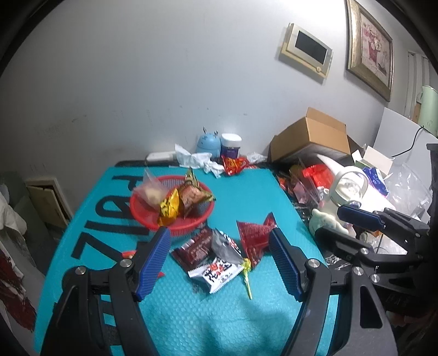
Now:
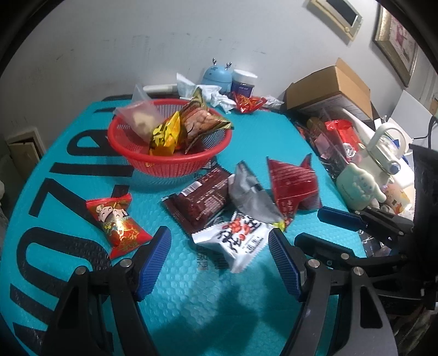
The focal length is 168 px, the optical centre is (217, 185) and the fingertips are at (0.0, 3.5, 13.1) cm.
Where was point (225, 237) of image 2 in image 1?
[206, 273]
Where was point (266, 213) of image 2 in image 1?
[234, 258]
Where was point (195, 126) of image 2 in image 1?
[188, 200]
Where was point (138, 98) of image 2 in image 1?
[148, 180]
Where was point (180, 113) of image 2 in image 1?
[178, 190]
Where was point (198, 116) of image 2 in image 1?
[190, 193]
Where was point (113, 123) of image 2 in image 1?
[132, 198]
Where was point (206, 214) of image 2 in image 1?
[197, 260]
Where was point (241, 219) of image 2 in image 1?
[217, 262]
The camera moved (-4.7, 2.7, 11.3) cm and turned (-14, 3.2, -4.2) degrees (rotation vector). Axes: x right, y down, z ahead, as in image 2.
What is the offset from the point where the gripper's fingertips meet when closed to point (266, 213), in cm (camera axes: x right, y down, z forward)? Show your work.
In image 1: (234, 258)
Lens distortion: small
Without the rotation = (234, 258) rotated by (14, -3.2, 4.2) degrees = (220, 214)
Parallax in x = 220 - 266 = -46 px
Pixels from centre = 220 - 217 = 3 px
Depth = (focal length * move right - pixels from centre * move ahead) / parallax = (168 * (-4.7) - 3 * 11.3) / (-46) = (-789.6 - 33.9) / (-46) = -823.5 / (-46) = 17.9 cm
Right of the camera = (x - centre x) * depth / focal length = (266 - 217) * 17.9 / 168 = 5.2 cm
Down from the camera = (y - centre y) * depth / focal length = (213 - 185) * 17.9 / 168 = 3.0 cm
Offset = (right, down, depth) - fingertips = (5.2, 3.0, 17.9) - (0.0, 3.5, 13.1) = (5.2, -0.5, 4.8) cm
Between the fingers? no
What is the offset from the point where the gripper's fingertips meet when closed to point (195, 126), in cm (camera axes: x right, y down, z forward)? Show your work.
In image 1: (188, 200)
Lens distortion: too large to triangulate
Depth by eye: about 23.1 cm
Right of the camera: about -3.3 cm
Down from the camera: about -8.5 cm
Offset = (right, down, depth) - fingertips = (-3.3, -8.5, 23.1) - (0.0, 3.5, 13.1) = (-3.3, -12.0, 10.0) cm
Between the fingers? no
